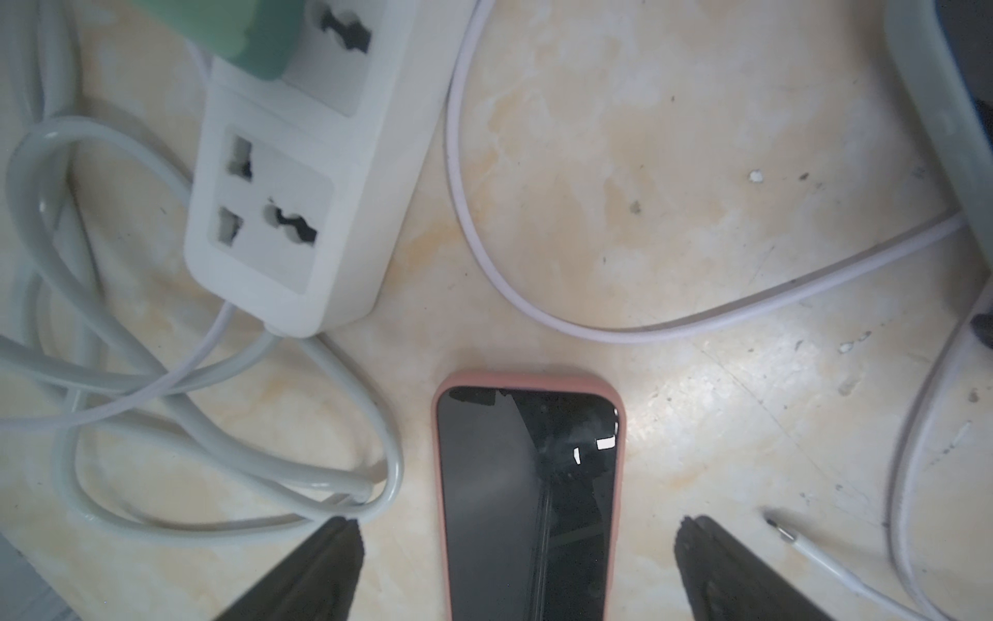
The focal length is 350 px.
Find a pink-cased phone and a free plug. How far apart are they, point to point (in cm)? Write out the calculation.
Pink-cased phone: pixel (528, 485), depth ≈ 13.8 cm
Free plug: pixel (779, 529), depth ≈ 13.3 cm
Difference across the image ≈ 9.6 cm
Depth difference = 13.8 - 13.3 = 0.5 cm
Straight-line distance = sqrt(difference across the image^2 + depth difference^2) = sqrt(9.6^2 + 0.5^2) = 9.6 cm
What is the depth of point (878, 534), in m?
0.133
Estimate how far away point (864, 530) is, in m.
0.133
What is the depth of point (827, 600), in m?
0.143
